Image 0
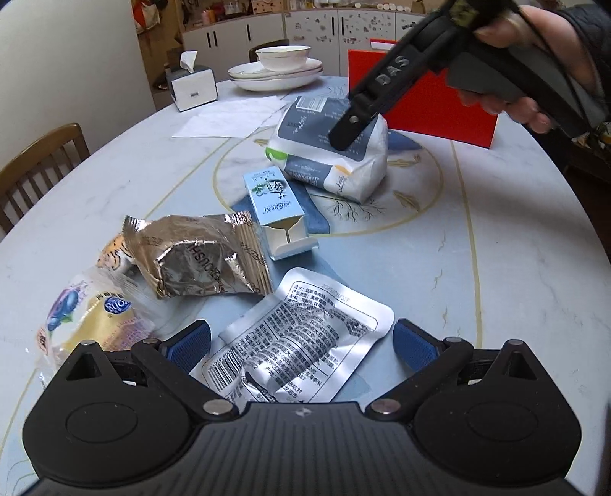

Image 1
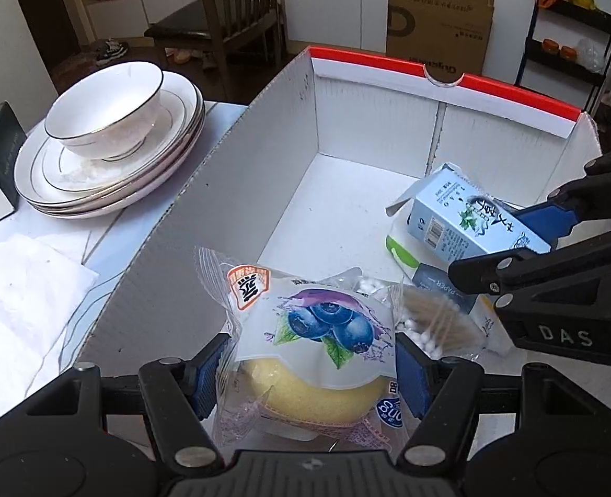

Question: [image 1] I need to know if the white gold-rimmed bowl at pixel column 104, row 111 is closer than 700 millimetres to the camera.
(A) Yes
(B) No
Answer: (A)

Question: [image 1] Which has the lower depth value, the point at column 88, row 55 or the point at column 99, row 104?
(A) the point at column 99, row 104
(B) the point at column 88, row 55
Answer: (A)

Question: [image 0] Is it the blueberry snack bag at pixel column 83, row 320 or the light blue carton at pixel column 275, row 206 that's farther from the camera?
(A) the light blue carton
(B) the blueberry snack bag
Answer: (A)

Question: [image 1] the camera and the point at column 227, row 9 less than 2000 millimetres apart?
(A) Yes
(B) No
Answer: (A)

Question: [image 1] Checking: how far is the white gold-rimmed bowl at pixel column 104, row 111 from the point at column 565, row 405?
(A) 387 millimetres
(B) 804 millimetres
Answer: (A)

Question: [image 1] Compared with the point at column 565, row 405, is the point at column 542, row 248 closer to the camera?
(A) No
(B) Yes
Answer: (A)

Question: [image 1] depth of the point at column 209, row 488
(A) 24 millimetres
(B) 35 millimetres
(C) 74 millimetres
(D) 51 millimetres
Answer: (D)

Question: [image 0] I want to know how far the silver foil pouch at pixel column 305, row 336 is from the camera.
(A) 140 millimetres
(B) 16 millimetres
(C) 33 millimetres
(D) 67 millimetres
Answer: (A)

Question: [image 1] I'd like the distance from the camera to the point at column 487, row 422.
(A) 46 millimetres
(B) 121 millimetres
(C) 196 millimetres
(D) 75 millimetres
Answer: (C)

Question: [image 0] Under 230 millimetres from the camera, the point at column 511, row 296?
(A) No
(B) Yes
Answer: (B)

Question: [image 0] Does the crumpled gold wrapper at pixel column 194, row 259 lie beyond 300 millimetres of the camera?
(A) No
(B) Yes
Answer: (A)

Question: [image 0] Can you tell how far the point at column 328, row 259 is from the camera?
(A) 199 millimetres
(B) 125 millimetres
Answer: (A)

